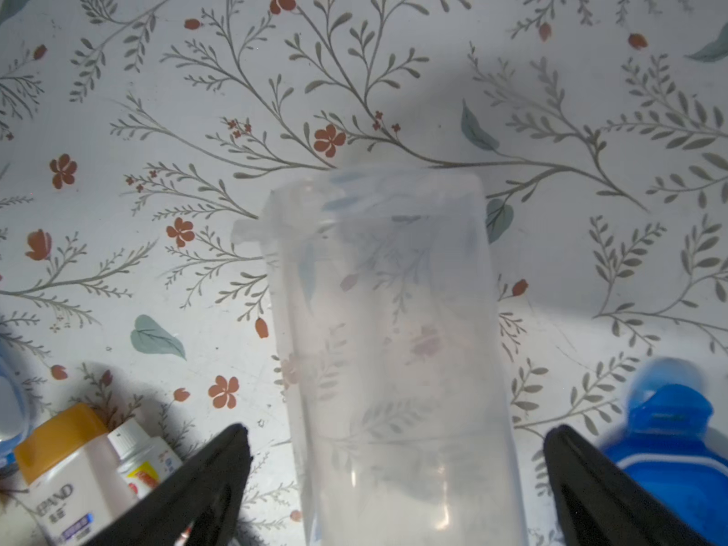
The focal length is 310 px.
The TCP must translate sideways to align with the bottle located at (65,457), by 6 in left.
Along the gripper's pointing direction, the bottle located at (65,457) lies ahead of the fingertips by 1 in.
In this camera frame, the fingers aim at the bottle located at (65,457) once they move down.
